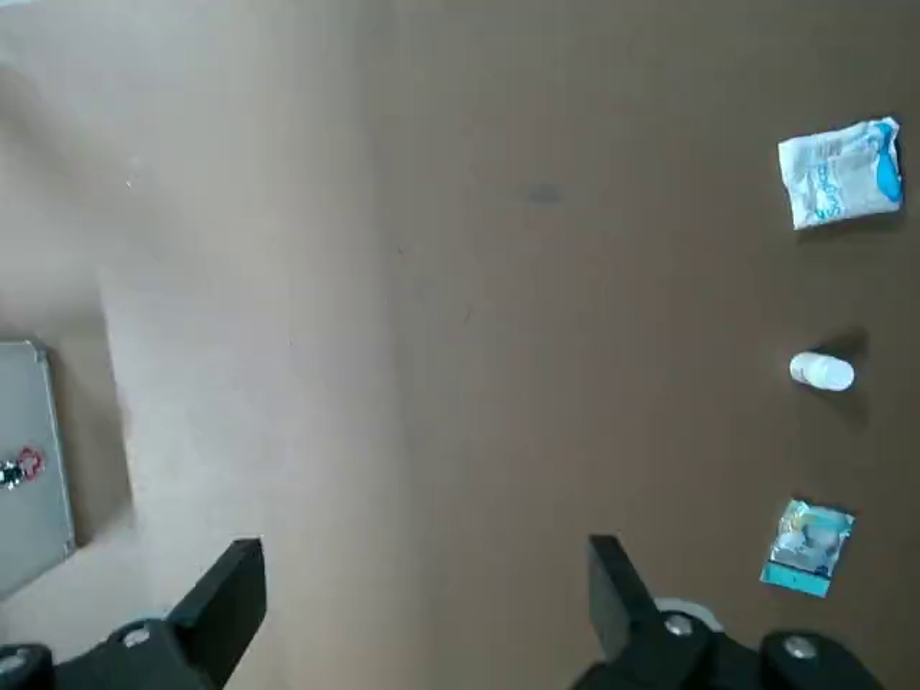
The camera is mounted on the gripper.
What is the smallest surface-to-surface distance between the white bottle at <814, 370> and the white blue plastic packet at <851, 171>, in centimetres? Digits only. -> 12.6
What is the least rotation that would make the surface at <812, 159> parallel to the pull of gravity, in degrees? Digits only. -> 82
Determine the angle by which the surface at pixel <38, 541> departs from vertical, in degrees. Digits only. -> 2
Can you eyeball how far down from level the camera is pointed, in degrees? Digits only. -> 83
